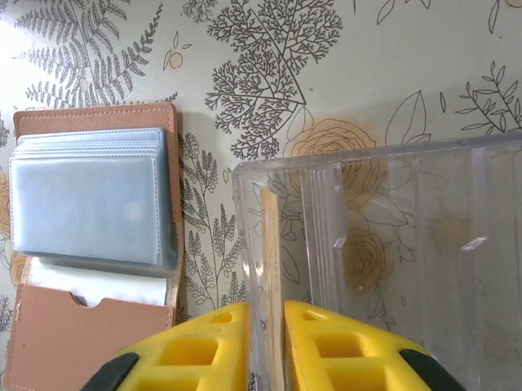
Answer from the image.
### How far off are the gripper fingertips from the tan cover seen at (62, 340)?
14.2 cm.

